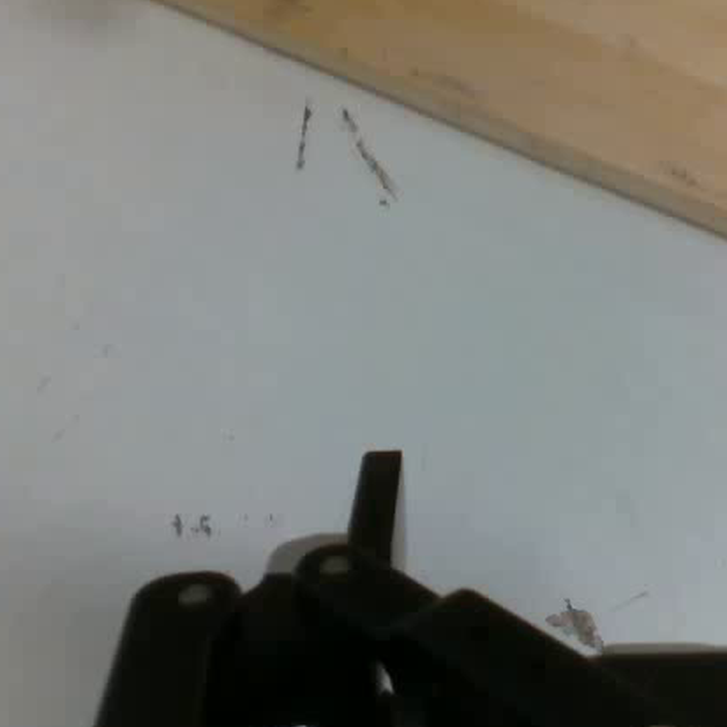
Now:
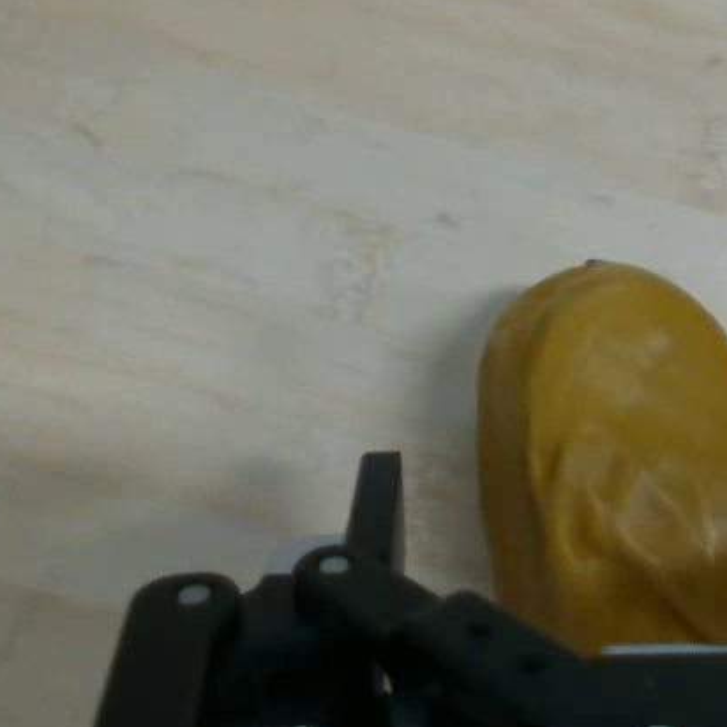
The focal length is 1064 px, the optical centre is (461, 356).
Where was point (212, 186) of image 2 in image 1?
out of view
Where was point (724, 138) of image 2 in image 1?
out of view
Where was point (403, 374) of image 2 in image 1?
out of view
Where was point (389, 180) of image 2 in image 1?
out of view
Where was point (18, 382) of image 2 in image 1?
out of view
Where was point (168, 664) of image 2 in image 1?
on the gripper
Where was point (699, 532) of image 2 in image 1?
out of view
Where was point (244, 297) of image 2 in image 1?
out of view
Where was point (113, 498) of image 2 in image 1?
out of view
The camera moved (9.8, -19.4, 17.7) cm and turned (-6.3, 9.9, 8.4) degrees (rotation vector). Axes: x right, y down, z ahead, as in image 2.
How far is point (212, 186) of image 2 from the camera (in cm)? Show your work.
Same point in image 1: out of view, so can't triangulate
Depth ≈ 23.1 cm
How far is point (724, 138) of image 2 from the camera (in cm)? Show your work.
Same point in image 1: out of view, so can't triangulate
Depth ≈ 24.6 cm
